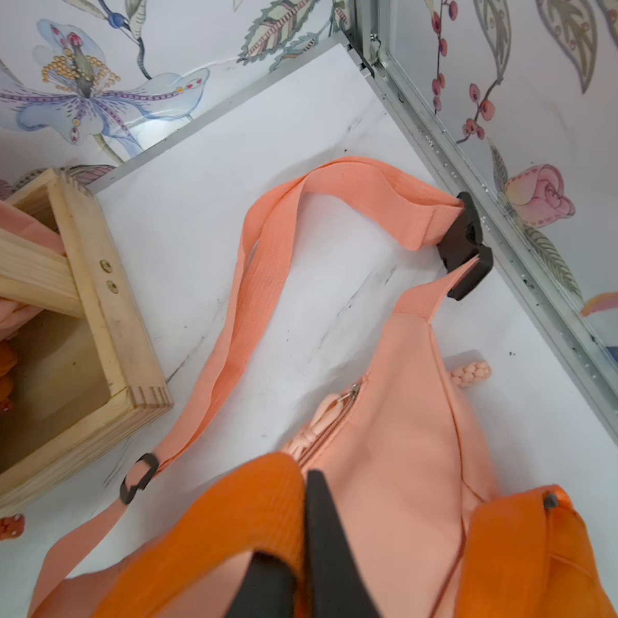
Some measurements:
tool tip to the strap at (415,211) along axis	19.1 centimeters
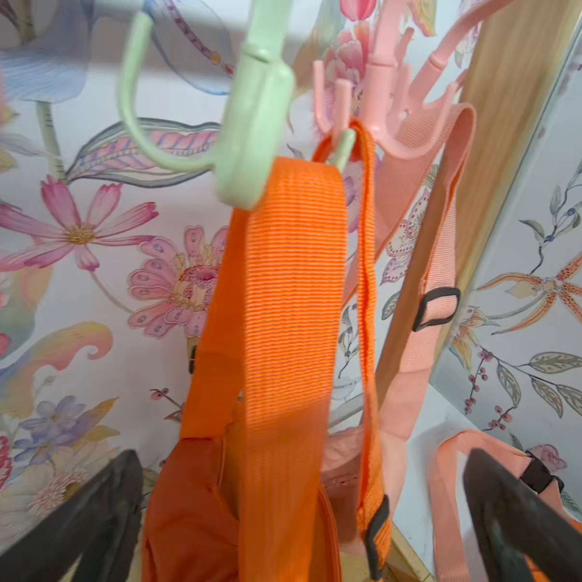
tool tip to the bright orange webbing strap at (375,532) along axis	1.9 centimeters
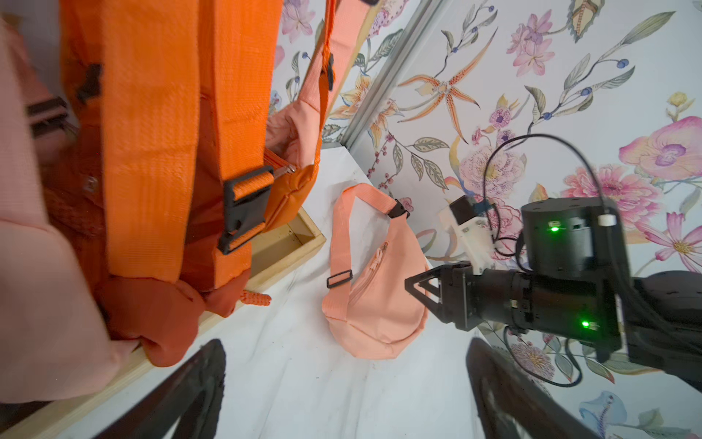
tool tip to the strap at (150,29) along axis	5.1 centimeters
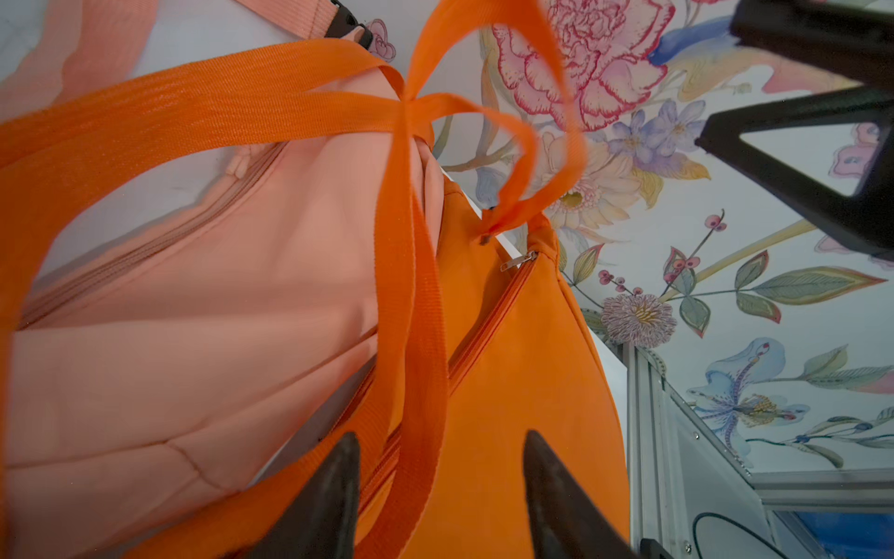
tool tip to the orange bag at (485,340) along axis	11.4 centimeters
